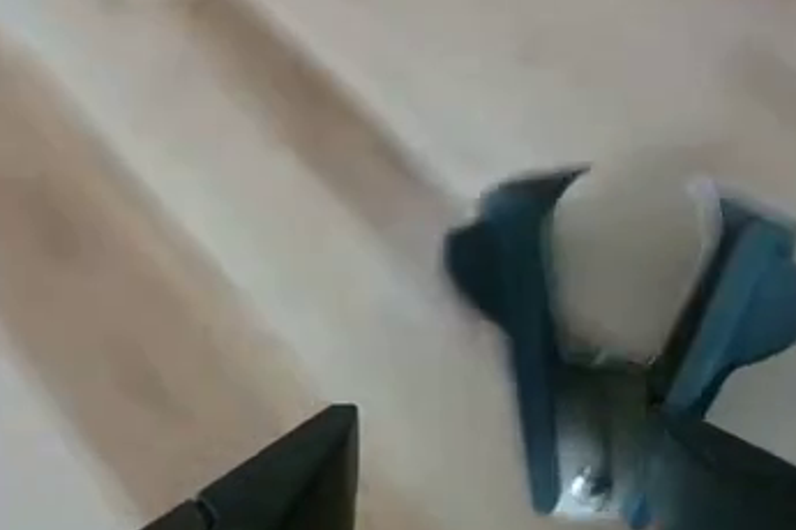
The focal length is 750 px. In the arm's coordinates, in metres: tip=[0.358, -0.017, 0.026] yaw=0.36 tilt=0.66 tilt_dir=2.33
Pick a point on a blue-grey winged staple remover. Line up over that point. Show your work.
Blue-grey winged staple remover: at (628, 342)
Where the gripper would land: (539, 463)
Offset right in the picture ~ 0.015 m
Offset up in the picture ~ 0.020 m
Picture right, in the arm's axes = (cos(yaw), sin(yaw)) = (cos(0.36), sin(0.36)) = (0.936, 0.352)
Picture up, in the arm's axes = (-sin(yaw), cos(yaw)) = (-0.352, 0.936)
Move = offset right * picture right + offset up * picture up = 0.015 * (0.936, 0.352) + 0.020 * (-0.352, 0.936) = (0.007, 0.024) m
New position = tip + move = (0.358, -0.017) + (0.007, 0.024) = (0.365, 0.007) m
Distance to move = sqrt(0.007**2 + 0.024**2) = 0.025 m
Already lined up (within 0.02 m)? 0.025 >= 0.02, so no
